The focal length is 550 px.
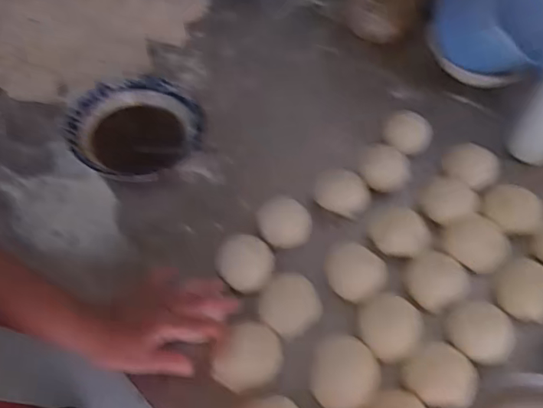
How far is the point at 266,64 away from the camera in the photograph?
2.921 feet

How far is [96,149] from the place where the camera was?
0.71 meters

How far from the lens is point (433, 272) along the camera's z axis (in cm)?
65.7

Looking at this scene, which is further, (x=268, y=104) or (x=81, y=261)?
(x=268, y=104)

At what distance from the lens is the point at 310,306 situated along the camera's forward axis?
62.5 centimetres

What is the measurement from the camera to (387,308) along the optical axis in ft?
2.03

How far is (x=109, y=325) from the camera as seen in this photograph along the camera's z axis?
52.8 cm

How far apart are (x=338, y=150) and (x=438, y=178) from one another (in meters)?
0.14

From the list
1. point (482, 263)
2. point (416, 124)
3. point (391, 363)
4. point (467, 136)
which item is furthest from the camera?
point (467, 136)

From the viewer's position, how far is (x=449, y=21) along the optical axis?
2.731ft

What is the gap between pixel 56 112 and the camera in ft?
2.52

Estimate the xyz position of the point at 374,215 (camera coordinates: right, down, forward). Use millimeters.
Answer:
(132, 14, 701)

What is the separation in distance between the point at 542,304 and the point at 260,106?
46.3 cm

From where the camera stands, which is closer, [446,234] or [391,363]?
[391,363]

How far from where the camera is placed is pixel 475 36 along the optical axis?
813 mm

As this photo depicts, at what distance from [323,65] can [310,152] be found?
216mm

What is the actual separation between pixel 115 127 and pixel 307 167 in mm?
262

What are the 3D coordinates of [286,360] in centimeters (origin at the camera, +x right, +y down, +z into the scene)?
(1.7, 17.1, 60.2)

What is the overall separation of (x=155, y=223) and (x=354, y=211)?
25.5cm

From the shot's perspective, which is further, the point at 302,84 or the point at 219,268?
the point at 302,84

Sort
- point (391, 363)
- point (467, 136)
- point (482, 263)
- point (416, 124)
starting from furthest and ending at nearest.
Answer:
point (467, 136) → point (416, 124) → point (482, 263) → point (391, 363)

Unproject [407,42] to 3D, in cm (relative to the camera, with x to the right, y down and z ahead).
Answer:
(21.8, -25.8, 87.7)

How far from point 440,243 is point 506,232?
94 millimetres
